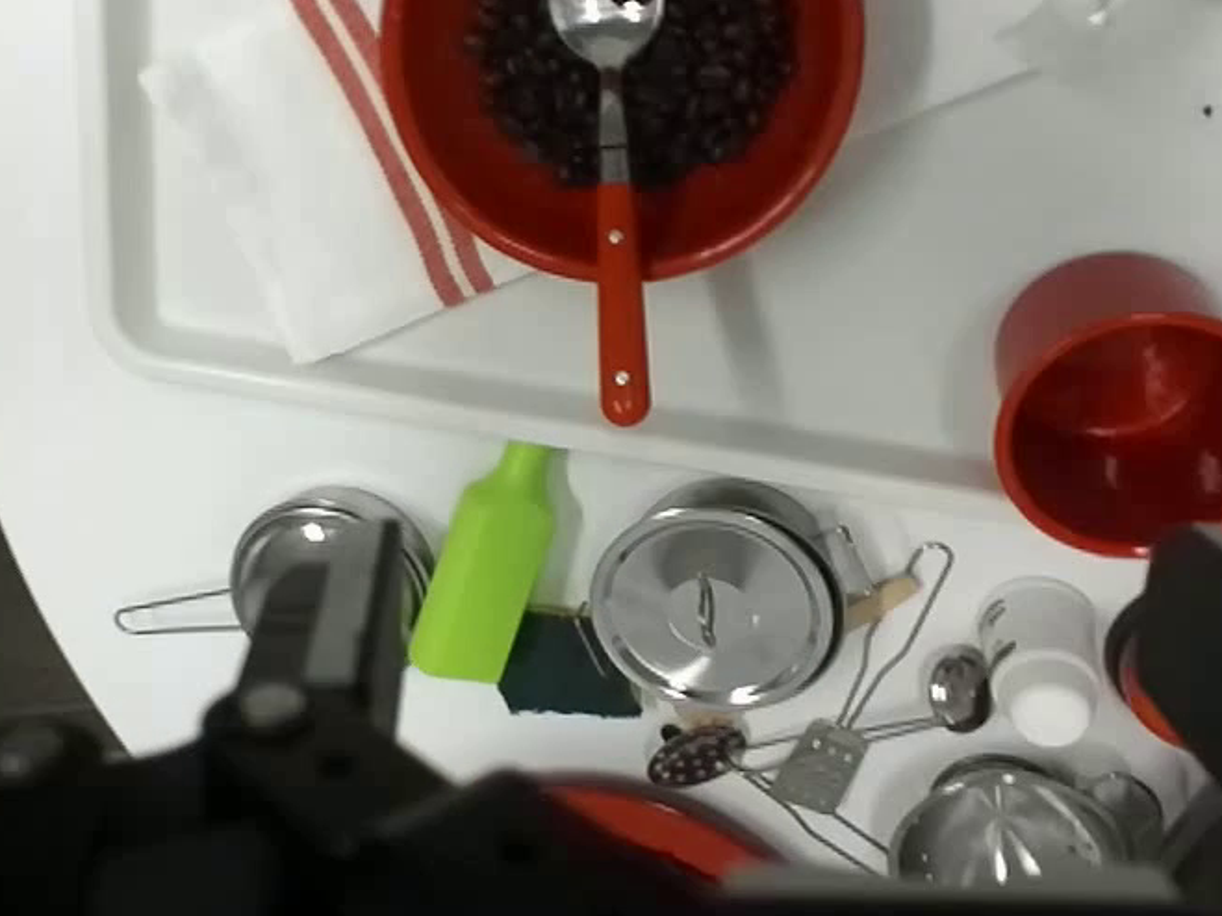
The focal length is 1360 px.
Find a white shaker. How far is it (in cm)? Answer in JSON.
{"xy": [1043, 657], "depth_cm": 53.1}
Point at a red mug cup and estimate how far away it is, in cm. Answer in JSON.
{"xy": [1146, 427], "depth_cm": 51.8}
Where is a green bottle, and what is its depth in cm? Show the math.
Pixel: (488, 564)
Edge pixels: (450, 679), (531, 446)
Size in the image = sqrt((531 - 450)^2 + (679 - 446)^2) = 247 px
Real size: about 11.2 cm
Distance from the camera = focal length * real size / size in the image = 1360 * 11.2 / 247 = 61.7 cm
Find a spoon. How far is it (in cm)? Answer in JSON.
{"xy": [614, 204], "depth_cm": 49.1}
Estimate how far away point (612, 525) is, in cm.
61.5
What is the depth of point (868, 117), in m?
0.507
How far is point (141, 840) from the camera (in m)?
0.109
